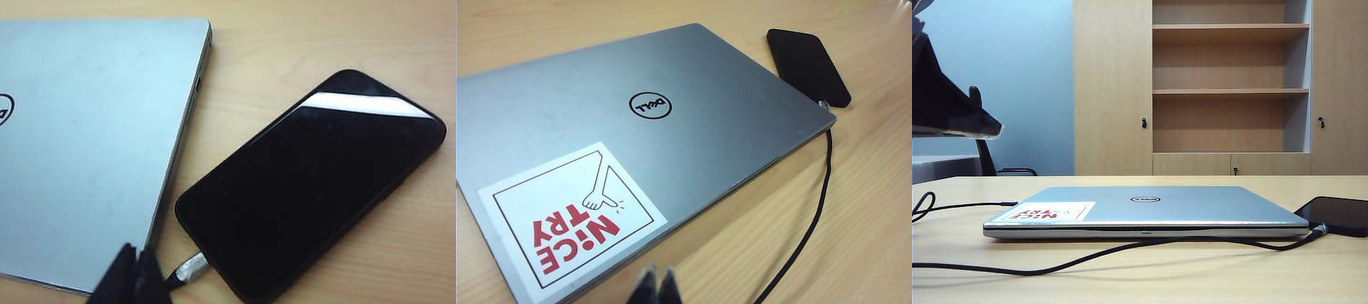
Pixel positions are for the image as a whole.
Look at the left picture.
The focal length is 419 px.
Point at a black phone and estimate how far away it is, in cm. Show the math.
Location: (313, 184)
Opposite edges: (209, 264), (399, 93)
Size in pixels = √((399 - 209)² + (264 - 93)²) = 256 px
Actual size ≈ 16.4 cm
Depth = focal length · actual size / size in pixels = 419 · 16.4 / 256 = 26.8 cm
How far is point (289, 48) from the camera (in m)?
0.342
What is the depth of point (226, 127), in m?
0.305
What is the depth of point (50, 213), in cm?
26.7
